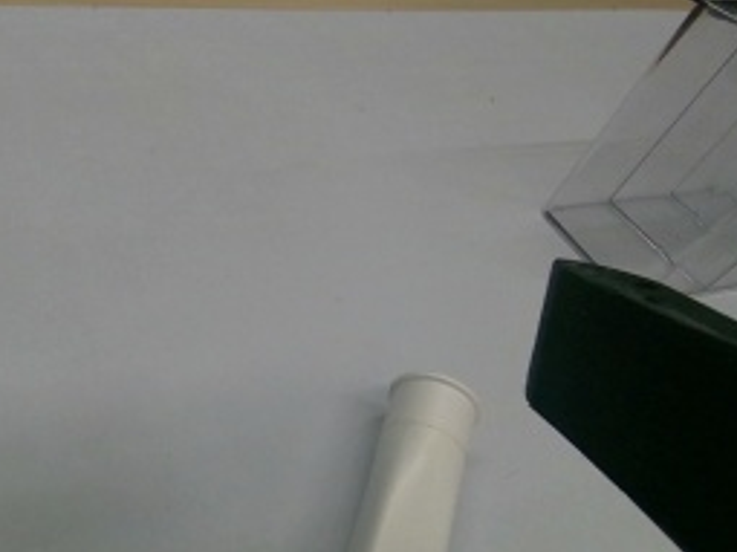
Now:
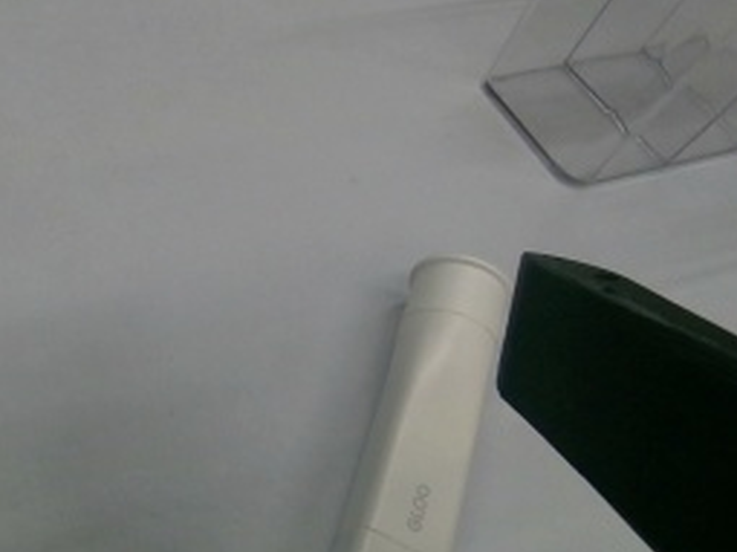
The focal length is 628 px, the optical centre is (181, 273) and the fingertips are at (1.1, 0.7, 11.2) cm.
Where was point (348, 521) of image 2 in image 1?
out of view
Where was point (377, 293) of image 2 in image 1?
[359, 405]
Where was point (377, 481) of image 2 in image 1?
out of view
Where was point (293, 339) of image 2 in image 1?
[282, 444]
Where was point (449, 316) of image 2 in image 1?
[425, 429]
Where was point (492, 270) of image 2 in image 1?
[463, 388]
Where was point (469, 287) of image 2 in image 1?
[443, 403]
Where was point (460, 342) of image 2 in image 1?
[434, 453]
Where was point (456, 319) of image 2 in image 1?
[431, 432]
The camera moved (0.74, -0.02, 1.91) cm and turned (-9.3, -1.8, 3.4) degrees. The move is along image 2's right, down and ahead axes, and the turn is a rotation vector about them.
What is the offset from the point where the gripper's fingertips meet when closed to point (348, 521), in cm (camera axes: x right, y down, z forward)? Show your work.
Match in image 1: out of view, so can't triangulate
Depth ≈ 13.9 cm
Right of the camera = (x - centre x) × depth / focal length = (348 - 181) × 13.9 / 628 = 3.7 cm
Down from the camera = (y - centre y) × depth / focal length = (521 - 273) × 13.9 / 628 = 5.5 cm
From the fingertips = (right, down, depth) - fingertips = (3.7, 5.5, 13.9) - (1.1, 0.7, 11.2) = (2.6, 4.8, 2.7) cm
Between the fingers? no
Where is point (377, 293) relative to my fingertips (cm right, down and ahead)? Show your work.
Match in image 1: (359, 405)
Lens distortion: small
With the camera's turn undone = (359, 405) rotated by (9.3, 1.8, -3.4) degrees = (381, 291)
Disparity in x = 381 - 377 = 4 px, too small to triangulate
Depth ≈ 18.6 cm
Right of the camera = (x - centre x) × depth / focal length = (377 - 181) × 18.6 / 628 = 5.8 cm
Down from the camera = (y - centre y) × depth / focal length = (293 - 273) × 18.6 / 628 = 0.6 cm
From the fingertips = (right, down, depth) - fingertips = (5.8, 0.6, 18.6) - (1.1, 0.7, 11.2) = (4.7, -0.1, 7.4) cm
Between the fingers? no
